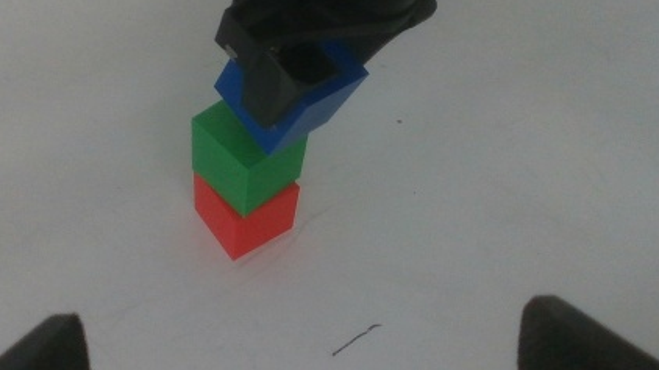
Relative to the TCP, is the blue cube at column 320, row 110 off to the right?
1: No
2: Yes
2
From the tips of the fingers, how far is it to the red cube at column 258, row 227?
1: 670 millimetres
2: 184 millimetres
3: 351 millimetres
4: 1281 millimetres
3
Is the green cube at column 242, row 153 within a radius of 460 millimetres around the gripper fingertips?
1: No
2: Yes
2
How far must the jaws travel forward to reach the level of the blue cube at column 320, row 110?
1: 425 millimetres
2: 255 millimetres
2
